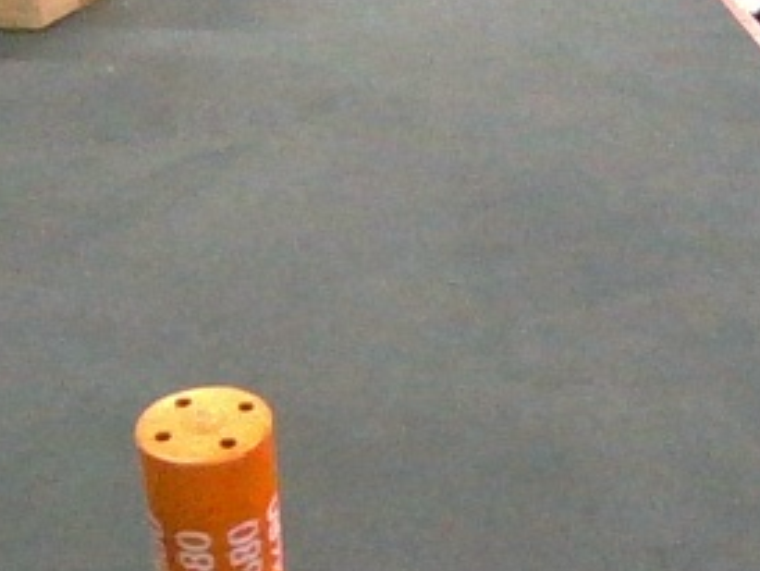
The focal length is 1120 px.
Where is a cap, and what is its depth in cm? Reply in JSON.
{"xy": [206, 425], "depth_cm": 37.2}
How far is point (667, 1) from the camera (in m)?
1.351
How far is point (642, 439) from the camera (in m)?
0.521
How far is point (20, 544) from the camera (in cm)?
44.0
